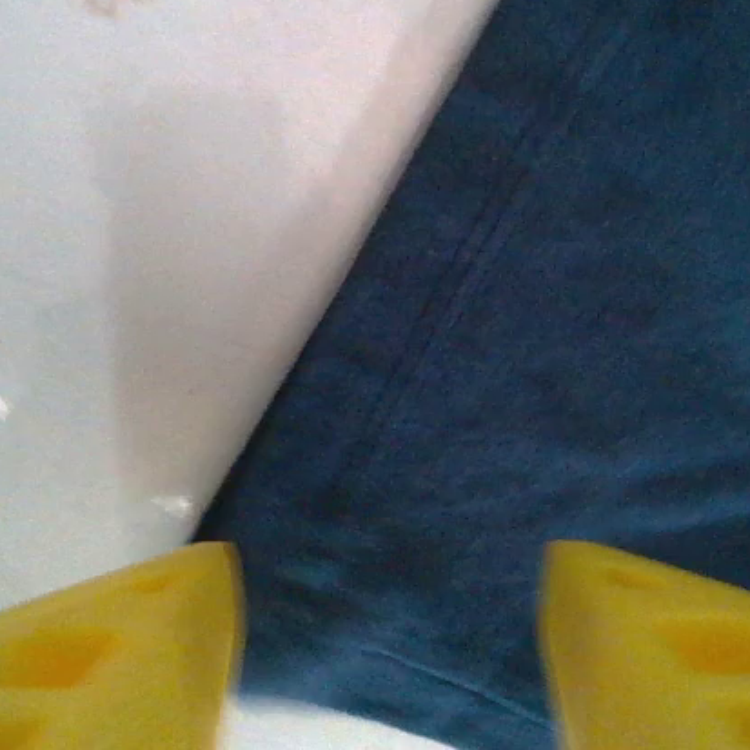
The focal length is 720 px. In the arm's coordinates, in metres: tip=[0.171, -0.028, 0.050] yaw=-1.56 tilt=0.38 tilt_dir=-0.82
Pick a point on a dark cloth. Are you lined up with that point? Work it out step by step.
Dark cloth: at (643, 313)
Going straight down, the gripper lands at: (331, 472)
Offset right in the picture ≈ 0.061 m
Offset up in the picture ≈ 0.024 m
Picture right, in the arm's axes = (cos(yaw), sin(yaw)) = (cos(-1.56), sin(-1.56)) = (0.011, -1.000)
Picture up, in the arm's axes = (-sin(yaw), cos(yaw)) = (1.000, 0.011)
Move = offset right × picture right + offset up × picture up = 0.061 × (0.011, -1.000) + 0.024 × (1.000, 0.011) = (0.025, -0.061) m
Target = tip + move = (0.171, -0.028) + (0.025, -0.061) = (0.196, -0.089) m
Distance to move = √(0.025² + (-0.061)²) = 0.066 m
Lined up (within 0.02 m)? 0.066 ≥ 0.02, so no
